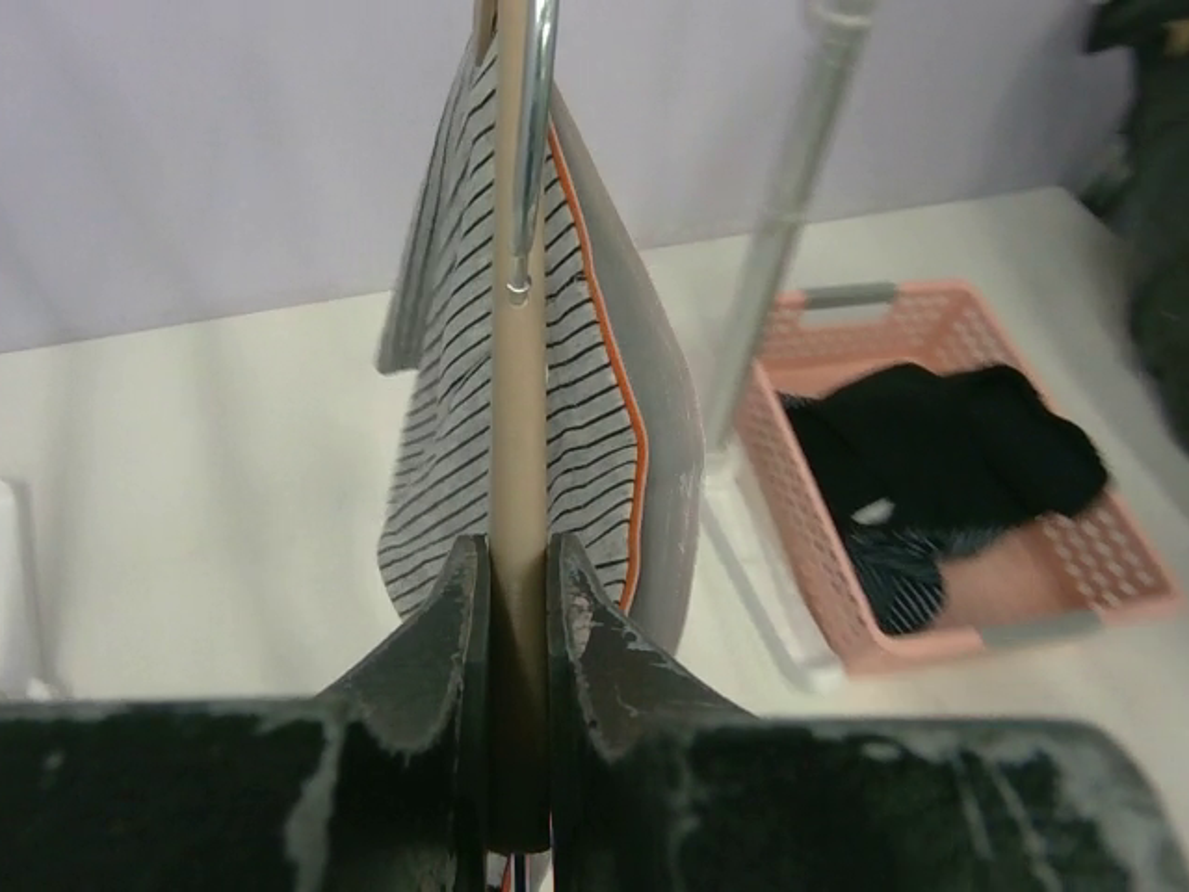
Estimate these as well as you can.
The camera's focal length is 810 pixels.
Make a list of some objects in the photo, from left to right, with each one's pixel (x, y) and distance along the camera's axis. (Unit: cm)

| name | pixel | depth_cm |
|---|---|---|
| striped garment | [437, 326] | 19.4 |
| striped garment | [898, 571] | 55.5 |
| black cloth | [916, 469] | 54.0 |
| pink plastic basket | [1050, 578] | 58.1 |

